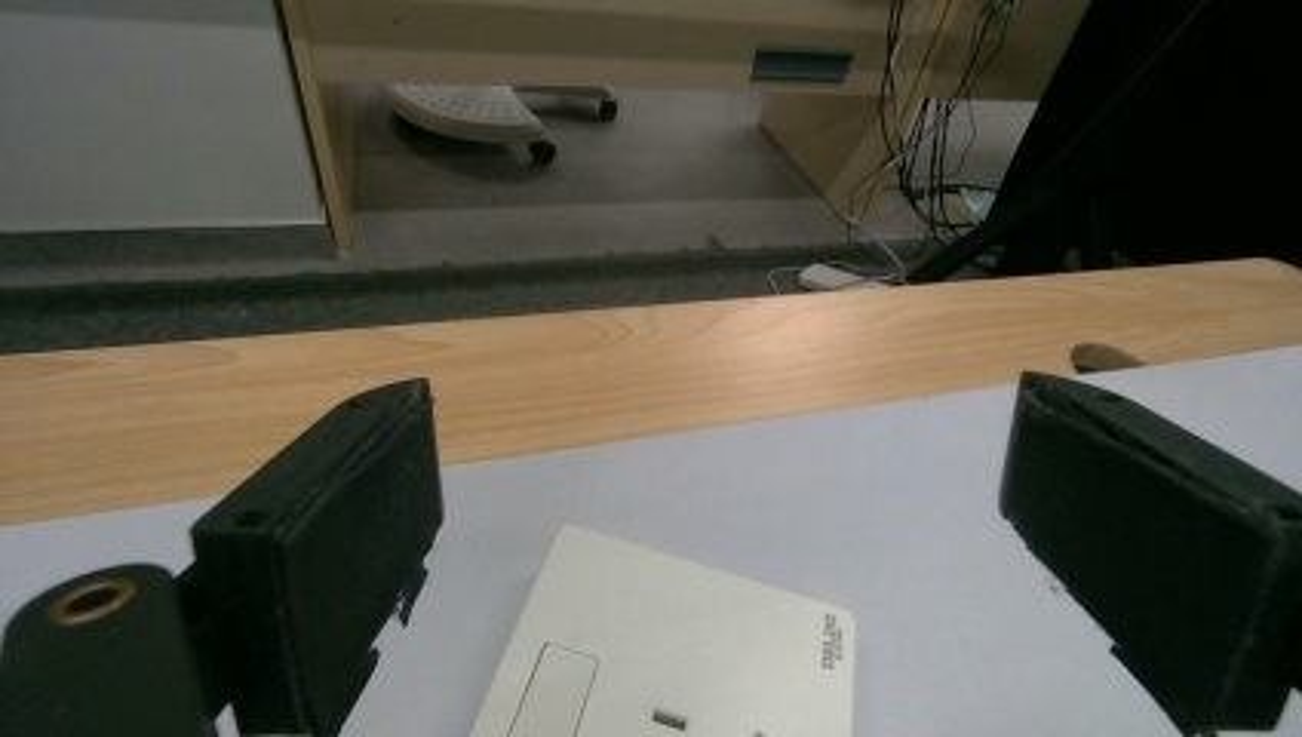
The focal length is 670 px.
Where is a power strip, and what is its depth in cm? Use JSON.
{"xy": [677, 658], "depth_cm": 16.3}
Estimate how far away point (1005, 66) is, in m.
1.386
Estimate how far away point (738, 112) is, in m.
2.116
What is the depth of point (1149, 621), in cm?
7.1
